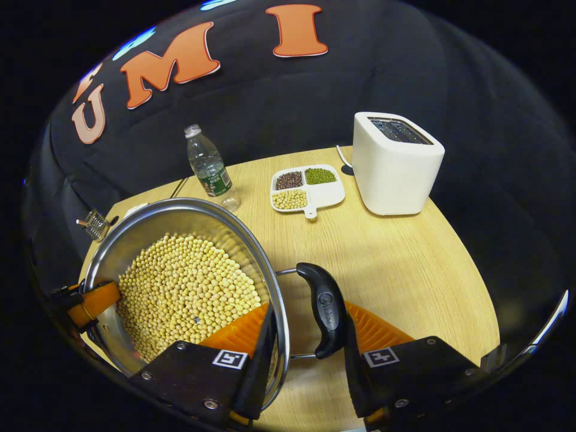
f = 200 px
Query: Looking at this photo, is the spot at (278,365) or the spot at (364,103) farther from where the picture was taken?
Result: The farther one is the spot at (364,103).
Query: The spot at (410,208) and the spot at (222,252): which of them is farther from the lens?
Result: The spot at (410,208) is deeper.
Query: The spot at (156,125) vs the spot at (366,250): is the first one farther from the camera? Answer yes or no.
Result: yes
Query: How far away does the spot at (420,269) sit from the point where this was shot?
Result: The depth is 23.8 cm.
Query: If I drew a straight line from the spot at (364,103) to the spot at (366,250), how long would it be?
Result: Best guess: 54.2 cm.
